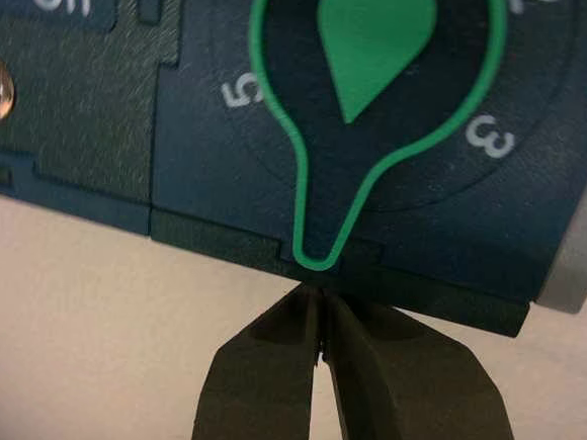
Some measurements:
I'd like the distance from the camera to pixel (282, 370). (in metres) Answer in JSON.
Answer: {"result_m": 0.077}
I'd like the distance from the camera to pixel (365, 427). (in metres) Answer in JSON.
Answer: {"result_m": 0.103}
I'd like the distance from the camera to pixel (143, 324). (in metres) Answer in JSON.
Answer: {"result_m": 0.246}
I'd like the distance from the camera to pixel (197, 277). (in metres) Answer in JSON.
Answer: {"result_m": 0.224}
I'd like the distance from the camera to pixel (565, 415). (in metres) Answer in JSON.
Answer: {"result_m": 0.196}
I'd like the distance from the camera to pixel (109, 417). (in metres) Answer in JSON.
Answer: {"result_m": 0.282}
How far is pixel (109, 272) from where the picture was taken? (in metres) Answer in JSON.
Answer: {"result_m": 0.238}
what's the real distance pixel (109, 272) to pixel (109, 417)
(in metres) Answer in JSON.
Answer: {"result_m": 0.111}
